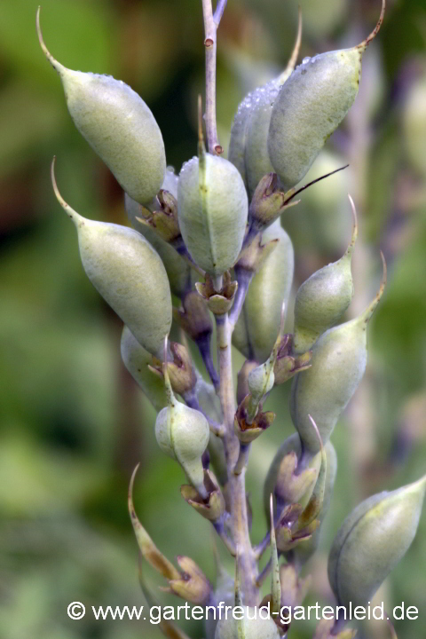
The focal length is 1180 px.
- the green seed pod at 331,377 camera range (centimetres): 24
